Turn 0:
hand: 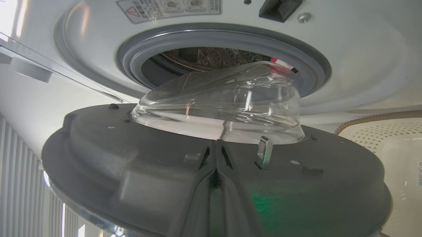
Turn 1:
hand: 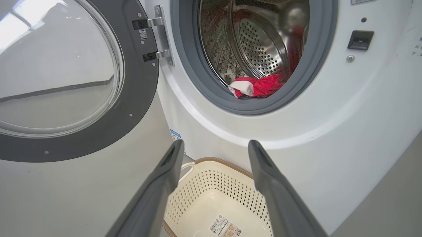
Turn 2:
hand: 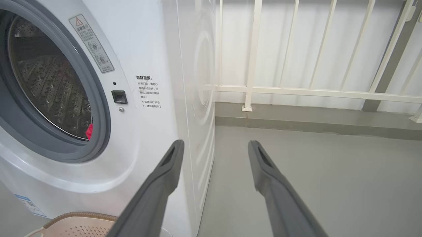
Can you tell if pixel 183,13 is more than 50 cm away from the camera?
No.

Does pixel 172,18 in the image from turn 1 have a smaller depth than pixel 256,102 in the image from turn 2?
Yes.

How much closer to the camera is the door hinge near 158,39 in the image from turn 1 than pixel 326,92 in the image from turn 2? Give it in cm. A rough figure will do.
66 cm.

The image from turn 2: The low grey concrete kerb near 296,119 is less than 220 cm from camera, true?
Yes.

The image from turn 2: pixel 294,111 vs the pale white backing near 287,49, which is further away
Pixel 294,111.

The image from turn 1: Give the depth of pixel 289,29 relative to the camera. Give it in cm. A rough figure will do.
Around 54 cm.

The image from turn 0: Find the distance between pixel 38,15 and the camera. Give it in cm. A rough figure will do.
Around 12 cm.

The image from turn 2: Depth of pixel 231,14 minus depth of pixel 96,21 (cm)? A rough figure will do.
Around 85 cm.

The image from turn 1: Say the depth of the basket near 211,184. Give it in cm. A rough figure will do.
Around 56 cm.

